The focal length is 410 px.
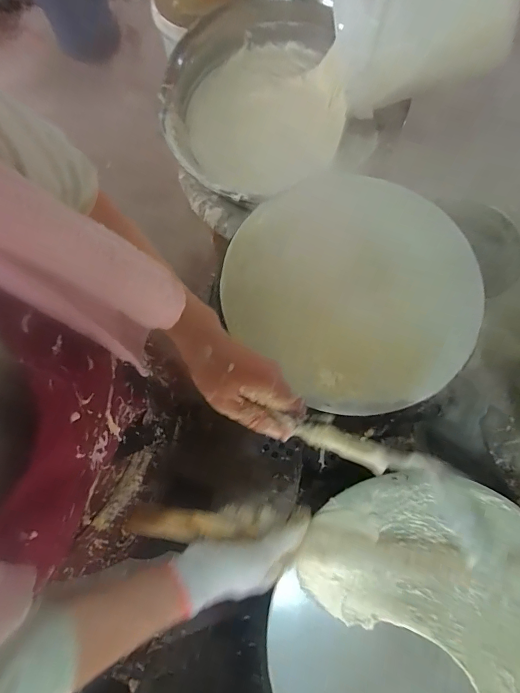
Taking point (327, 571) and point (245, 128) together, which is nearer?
point (327, 571)

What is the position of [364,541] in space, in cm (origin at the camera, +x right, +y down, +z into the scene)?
(12.7, 23.7, 48.0)

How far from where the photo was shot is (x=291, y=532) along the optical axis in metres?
0.460

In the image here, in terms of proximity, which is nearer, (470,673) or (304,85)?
(470,673)

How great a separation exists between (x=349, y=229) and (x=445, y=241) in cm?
15.2

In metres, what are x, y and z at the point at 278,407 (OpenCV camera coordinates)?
(0.016, 0.053, 0.344)

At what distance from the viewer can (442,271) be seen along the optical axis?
638 mm

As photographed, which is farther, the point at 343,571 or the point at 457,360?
the point at 457,360

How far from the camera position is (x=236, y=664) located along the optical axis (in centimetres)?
74.8

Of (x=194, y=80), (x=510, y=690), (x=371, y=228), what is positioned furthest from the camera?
(x=194, y=80)

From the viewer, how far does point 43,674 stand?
31.8 centimetres

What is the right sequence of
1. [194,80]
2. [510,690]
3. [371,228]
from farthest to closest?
1. [194,80]
2. [371,228]
3. [510,690]

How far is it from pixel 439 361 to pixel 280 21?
0.918 metres

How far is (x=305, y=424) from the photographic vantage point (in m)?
0.335

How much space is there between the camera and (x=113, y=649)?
0.362 meters

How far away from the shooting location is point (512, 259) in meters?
1.094

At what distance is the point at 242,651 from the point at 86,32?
237.1 cm

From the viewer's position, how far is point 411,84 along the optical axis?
829 mm

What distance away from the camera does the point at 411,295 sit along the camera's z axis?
64.3 centimetres

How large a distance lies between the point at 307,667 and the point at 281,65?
119.9 cm

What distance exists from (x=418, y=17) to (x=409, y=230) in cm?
37.4

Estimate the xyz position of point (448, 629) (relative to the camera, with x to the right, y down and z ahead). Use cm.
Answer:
(22.9, 34.3, 47.4)

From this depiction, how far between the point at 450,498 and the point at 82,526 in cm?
45.2
